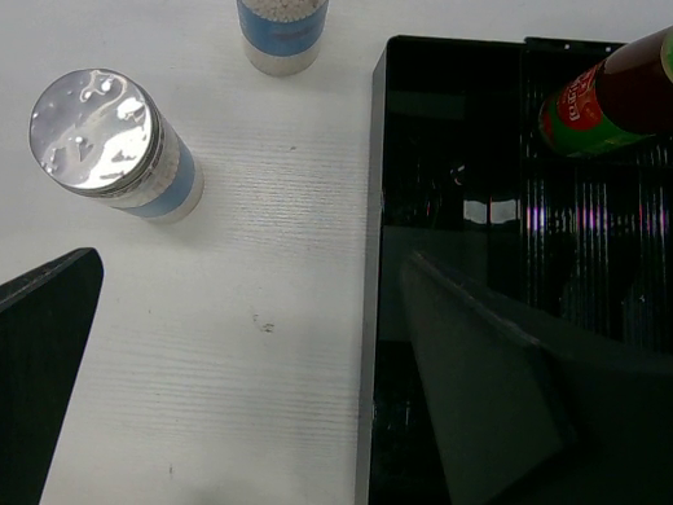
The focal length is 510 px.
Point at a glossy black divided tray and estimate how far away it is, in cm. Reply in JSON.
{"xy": [577, 238], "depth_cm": 35.1}
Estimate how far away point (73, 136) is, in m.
0.222
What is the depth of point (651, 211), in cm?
35.2
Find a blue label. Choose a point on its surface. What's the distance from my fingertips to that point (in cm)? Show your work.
Where the fingertips would meet: at (251, 259), depth ≈ 14.9 cm
Blue label: at (272, 38), depth ≈ 31.5 cm
Forward = object depth - fingertip depth = 31.5 - 14.9 = 16.6 cm
Right of the fingertips ≈ 0.7 cm
Down from the fingertips ≈ -11.9 cm
Total distance = sqrt(forward^2 + right^2 + down^2) = sqrt(16.6^2 + 0.7^2 + (-11.9)^2) = 20.4 cm
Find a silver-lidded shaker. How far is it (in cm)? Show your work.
Pixel: (102, 141)
Opposite edges: (94, 198), (147, 93)
Span in pixels = sqrt((147 - 94)^2 + (198 - 93)^2) = 118 px
Real span ≈ 5.3 cm
Depth = focal length * real span / span in pixels = 510 * 5.3 / 118 = 22.9 cm
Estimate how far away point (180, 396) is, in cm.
35.0
